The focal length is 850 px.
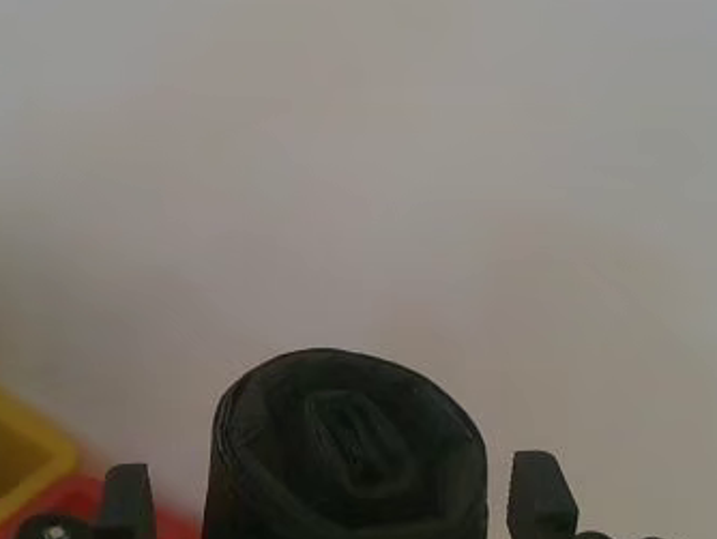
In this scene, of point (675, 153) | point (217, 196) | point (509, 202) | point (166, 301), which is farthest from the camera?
point (166, 301)

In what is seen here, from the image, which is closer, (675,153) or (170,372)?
(675,153)

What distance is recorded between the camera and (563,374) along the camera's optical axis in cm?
28.8

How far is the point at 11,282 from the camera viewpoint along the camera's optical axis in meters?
0.395

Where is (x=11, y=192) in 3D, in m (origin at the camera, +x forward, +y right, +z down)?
(0.373, -0.156, -0.035)

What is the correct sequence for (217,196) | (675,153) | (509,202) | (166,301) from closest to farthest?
(675,153)
(509,202)
(217,196)
(166,301)

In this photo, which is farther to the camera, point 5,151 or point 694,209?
point 5,151

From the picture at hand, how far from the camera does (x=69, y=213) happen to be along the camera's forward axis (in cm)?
36.1

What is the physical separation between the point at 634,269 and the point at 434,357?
0.254ft

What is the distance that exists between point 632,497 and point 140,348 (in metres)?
0.213

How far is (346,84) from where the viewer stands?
286mm

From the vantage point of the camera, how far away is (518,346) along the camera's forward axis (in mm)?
292

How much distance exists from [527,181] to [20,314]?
0.258 m

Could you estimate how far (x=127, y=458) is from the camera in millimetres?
405

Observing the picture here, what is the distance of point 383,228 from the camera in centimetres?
29.8

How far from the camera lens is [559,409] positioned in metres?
0.294

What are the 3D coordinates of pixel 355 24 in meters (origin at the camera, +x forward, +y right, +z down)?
(0.278, -0.001, -0.079)

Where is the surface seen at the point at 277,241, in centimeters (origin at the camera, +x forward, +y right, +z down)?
(32.0, -3.1, -1.0)

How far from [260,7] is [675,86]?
135 millimetres

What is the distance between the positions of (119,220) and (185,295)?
0.042 metres

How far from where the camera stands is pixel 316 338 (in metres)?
0.328

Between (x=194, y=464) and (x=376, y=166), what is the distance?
178 mm

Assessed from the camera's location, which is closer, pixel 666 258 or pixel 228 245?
pixel 666 258
